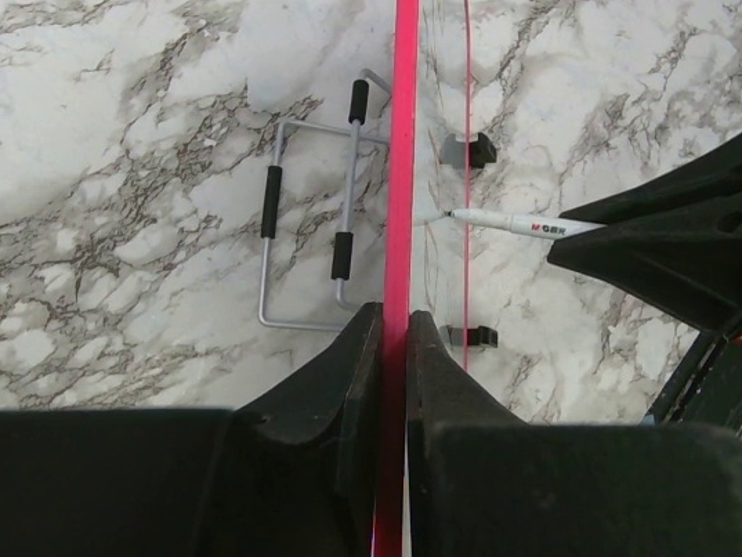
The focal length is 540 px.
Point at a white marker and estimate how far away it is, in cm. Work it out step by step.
Position in the image: (529, 225)
Endpoints: (453, 217), (583, 232)
Size in the image = sqrt((583 - 453)**2 + (232 - 217)**2) = 131 px
Actual size ~ 6.0 cm
Distance = focal length * actual size / size in the image = 540 * 6.0 / 131 = 24.7 cm
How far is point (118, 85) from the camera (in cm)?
37.0
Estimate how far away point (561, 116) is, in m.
0.498
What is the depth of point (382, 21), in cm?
45.2
